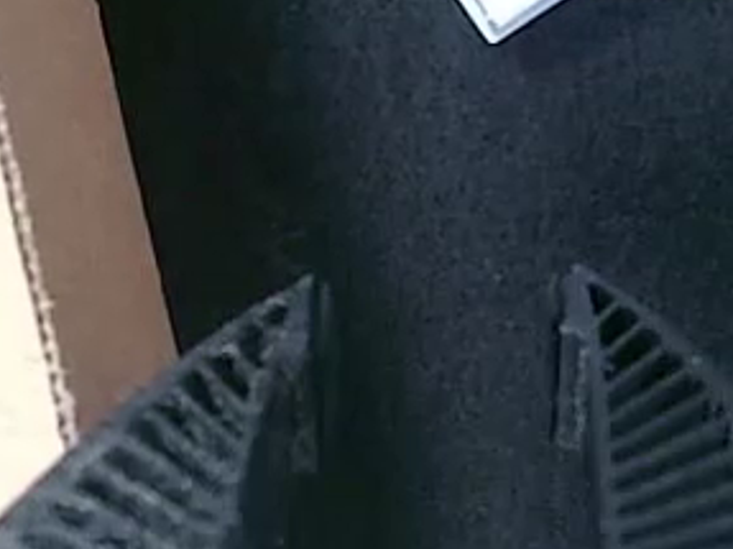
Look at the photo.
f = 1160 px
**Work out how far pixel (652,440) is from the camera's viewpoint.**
Pixel (652,440) sits about 10.8 cm away.

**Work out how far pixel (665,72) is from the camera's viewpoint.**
Pixel (665,72) sits about 17.0 cm away.

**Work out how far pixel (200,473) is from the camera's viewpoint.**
Pixel (200,473) sits about 10.6 cm away.

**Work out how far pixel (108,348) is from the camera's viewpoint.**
Pixel (108,348) sits about 13.7 cm away.

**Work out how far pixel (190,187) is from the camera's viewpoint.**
Pixel (190,187) sits about 18.1 cm away.

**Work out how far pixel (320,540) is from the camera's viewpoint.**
Pixel (320,540) sits about 17.8 cm away.

